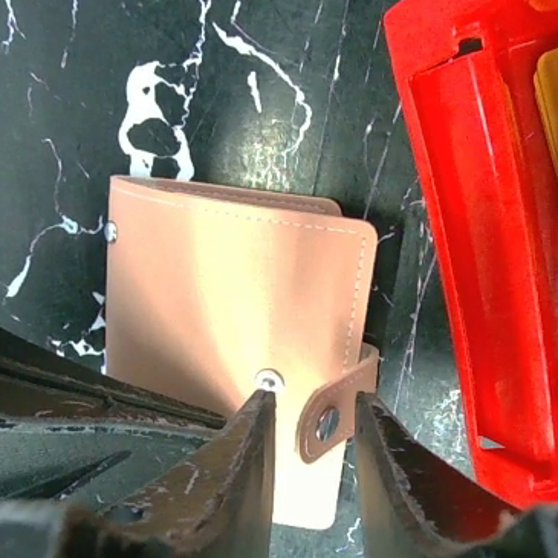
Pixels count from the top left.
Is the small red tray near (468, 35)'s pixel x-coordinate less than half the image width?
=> No.
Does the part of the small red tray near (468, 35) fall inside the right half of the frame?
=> Yes.
